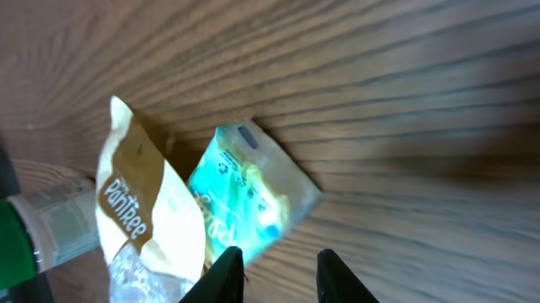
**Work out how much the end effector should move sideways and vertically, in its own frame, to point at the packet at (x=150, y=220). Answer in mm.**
Left 72 mm / down 28 mm.

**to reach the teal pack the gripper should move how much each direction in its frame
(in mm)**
Left 12 mm / up 7 mm / forward 31 mm.

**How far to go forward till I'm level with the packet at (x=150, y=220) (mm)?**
58 mm.

